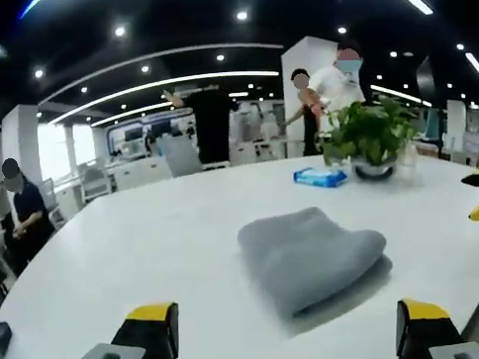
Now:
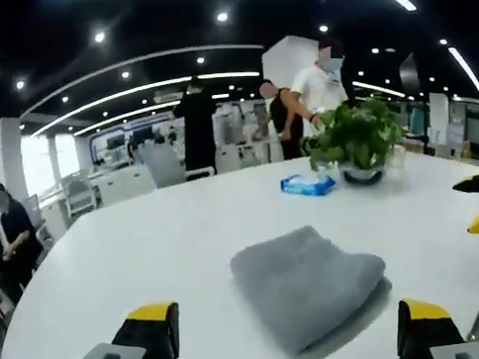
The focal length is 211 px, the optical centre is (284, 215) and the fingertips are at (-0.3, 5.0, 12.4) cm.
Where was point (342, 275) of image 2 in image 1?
[343, 249]
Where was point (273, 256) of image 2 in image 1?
[279, 229]
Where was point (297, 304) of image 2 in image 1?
[297, 271]
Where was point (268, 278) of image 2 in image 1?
[272, 247]
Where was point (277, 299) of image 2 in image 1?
[278, 266]
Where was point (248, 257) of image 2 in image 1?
[255, 229]
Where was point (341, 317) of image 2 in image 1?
[341, 285]
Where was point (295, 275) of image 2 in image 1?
[298, 246]
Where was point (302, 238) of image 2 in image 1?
[307, 216]
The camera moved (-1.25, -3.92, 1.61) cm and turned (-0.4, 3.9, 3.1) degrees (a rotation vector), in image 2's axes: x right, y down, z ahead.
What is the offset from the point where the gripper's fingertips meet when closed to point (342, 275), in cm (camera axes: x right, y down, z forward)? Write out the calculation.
Same point in image 1: (343, 249)
Lens distortion: too large to triangulate
Depth by eye ≈ 25.7 cm
Right of the camera ≈ 7.5 cm
Down from the camera ≈ 7.9 cm
From the fingertips = (right, down, depth) − fingertips = (7.5, 7.9, 25.7) − (-0.3, 5.0, 12.4) = (7.8, 2.9, 13.3) cm
Is that point where the fingertips would close? no
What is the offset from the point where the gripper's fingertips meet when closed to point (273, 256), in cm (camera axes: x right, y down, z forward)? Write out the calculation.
Same point in image 1: (279, 229)
Lens distortion: small
Without the rotation = (279, 229) rotated by (0.4, -3.9, -3.1) degrees = (265, 228)
Parallax in y = 228 − 256 = -28 px
Pixels from centre = 228 − 215 = 13 px
Depth = (focal length × move down − pixels from centre × move ahead) / parallax = (211 × (-3.92) − 13 × 1.61) / (-28) = (-827.12 − 20.93) / (-28) = -848.05 / (-28) = 30.3 cm
Right of the camera = (x − centre x) × depth / focal length = (273 − 284) × 30.3 / 211 = -1.6 cm
Down from the camera = (y − centre y) × depth / focal length = (256 − 215) × 30.3 / 211 = 5.9 cm
From the fingertips = (right, down, depth) − fingertips = (-1.6, 5.9, 30.3) − (-0.3, 5.0, 12.4) = (-1.3, 0.9, 17.9) cm
Is that point where the fingertips would close? no
